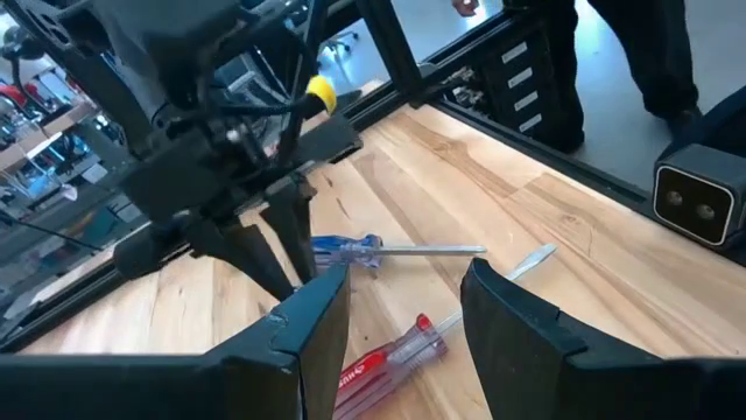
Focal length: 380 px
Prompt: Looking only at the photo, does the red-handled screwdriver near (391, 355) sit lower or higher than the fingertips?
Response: The red-handled screwdriver near (391, 355) is lower in the photo.

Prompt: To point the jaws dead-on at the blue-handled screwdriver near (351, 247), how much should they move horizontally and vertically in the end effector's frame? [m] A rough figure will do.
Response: Move the gripper 0.03 m to the left and 0.09 m down.

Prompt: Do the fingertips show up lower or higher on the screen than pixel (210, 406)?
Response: In the picture, the fingertips appear higher than pixel (210, 406).

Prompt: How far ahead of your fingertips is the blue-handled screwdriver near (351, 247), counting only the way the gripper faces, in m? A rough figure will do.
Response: Around 0.22 m to go.

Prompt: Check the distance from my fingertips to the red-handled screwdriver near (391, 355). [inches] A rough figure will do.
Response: It measures 6 in.

